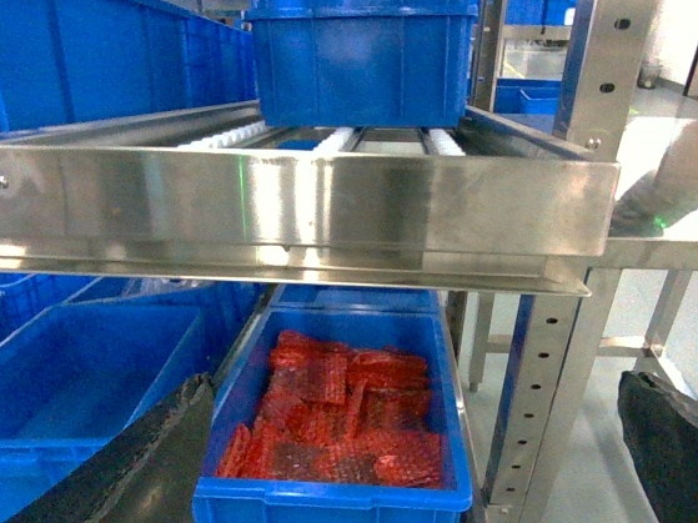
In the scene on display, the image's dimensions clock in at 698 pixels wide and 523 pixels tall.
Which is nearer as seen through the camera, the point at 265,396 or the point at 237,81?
the point at 265,396

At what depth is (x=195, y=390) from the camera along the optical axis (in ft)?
0.298

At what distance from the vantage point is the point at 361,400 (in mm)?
862

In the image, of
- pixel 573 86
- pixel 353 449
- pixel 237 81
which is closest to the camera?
pixel 573 86

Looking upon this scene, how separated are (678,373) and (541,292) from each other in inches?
43.54

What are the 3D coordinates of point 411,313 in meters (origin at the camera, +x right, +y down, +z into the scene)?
(0.125, 0.106, 0.997)

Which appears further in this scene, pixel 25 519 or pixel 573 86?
pixel 573 86

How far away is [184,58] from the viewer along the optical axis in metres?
0.827

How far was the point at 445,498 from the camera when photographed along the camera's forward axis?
555 millimetres

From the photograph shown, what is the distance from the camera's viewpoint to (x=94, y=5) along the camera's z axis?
580 mm

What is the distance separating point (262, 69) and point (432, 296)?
558mm

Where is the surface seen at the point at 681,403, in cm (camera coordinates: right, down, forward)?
(6.4, 2.7, 9.3)

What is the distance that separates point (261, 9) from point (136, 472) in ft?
2.671

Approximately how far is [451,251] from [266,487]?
0.376 m

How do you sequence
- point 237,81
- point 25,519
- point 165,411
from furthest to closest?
point 237,81 > point 165,411 > point 25,519

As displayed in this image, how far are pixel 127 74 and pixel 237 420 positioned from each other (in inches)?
20.09

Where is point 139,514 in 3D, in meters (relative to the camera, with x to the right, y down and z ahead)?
(-0.030, 0.037, 0.072)

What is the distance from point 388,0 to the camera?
73.9 centimetres

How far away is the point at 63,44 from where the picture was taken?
0.529m

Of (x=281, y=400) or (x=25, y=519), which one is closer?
(x=25, y=519)

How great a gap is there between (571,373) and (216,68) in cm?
80.8

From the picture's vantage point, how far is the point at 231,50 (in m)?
1.034

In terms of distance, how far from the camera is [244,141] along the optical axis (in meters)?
0.710
